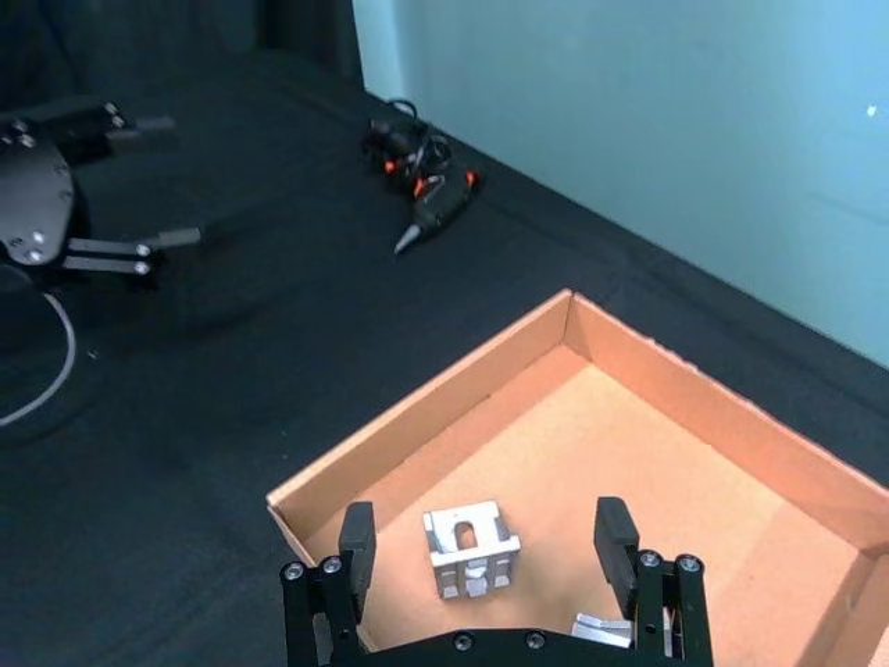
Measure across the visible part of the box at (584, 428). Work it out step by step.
True size ~ 16.1 cm
Endpoints: (576, 613), (591, 304)
Apparent size = sqrt((591 - 576)**2 + (613 - 304)**2) = 309 px
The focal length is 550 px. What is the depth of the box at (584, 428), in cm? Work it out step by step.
Depth = focal length * true size / apparent size = 550 * 16.1 / 309 = 28.7 cm
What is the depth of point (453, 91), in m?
0.91
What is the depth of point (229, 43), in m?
0.74
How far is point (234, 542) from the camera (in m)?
0.25
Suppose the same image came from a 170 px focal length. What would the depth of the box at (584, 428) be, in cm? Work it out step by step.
Depth = focal length * true size / apparent size = 170 * 16.1 / 309 = 8.9 cm
